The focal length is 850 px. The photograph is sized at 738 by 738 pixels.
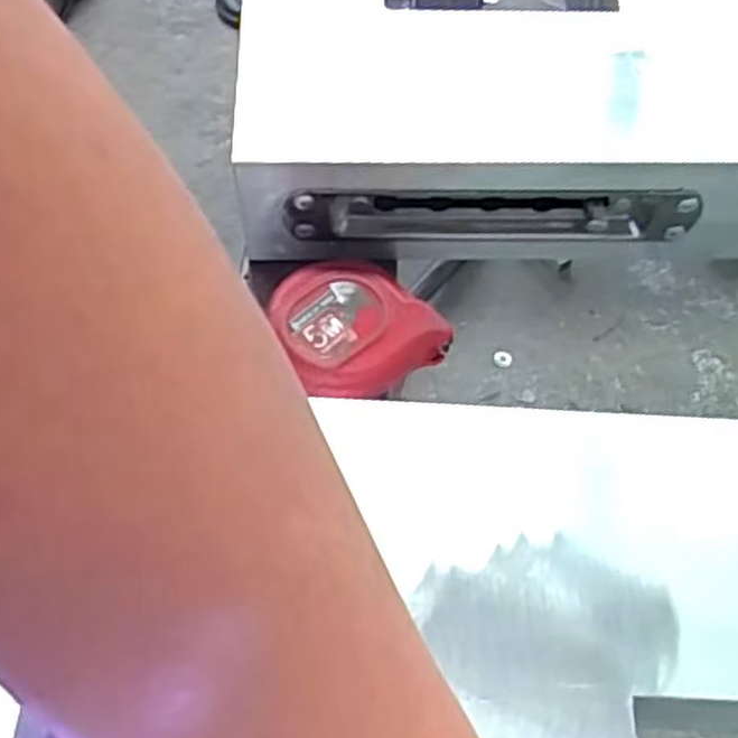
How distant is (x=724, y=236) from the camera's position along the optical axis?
0.43 m

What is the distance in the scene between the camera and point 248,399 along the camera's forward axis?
5.53 inches

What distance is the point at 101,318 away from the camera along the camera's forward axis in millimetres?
125

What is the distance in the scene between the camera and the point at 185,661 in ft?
0.45

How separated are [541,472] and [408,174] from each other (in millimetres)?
149

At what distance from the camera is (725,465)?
315 millimetres

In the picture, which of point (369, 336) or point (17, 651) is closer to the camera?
point (17, 651)

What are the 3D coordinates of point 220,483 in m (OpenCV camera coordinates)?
(-0.023, 0.018, 0.133)

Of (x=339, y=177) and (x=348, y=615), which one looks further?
(x=339, y=177)

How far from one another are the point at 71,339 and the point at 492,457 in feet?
0.72

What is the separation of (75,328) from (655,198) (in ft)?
1.11

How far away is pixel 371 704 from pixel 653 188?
0.31 meters

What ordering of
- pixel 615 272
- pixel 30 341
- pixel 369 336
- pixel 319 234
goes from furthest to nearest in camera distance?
1. pixel 615 272
2. pixel 319 234
3. pixel 369 336
4. pixel 30 341

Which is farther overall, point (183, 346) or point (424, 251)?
point (424, 251)

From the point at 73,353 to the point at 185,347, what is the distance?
0.02m

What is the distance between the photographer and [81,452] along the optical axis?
0.12m

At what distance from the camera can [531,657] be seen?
0.28 meters

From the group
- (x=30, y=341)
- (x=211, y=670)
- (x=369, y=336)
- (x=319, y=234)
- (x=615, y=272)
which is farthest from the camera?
(x=615, y=272)

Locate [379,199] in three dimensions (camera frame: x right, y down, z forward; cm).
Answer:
(0.5, -8.1, 40.8)

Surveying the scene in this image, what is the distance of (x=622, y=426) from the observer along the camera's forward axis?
317 mm

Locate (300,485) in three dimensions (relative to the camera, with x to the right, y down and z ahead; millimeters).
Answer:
(-12, 20, 146)

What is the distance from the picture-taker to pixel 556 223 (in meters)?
0.43

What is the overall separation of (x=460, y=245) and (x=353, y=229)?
5.5 centimetres
